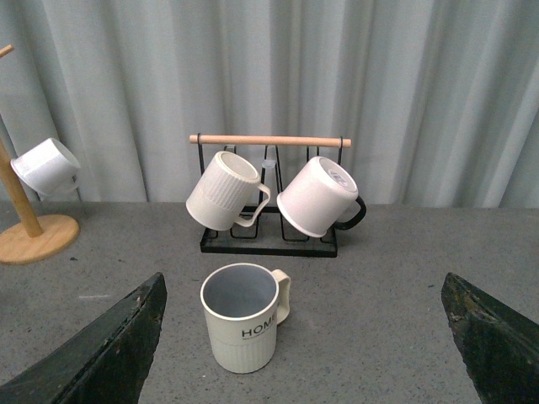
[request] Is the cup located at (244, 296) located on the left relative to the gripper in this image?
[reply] yes
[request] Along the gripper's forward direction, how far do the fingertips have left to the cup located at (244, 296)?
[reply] 9.0in
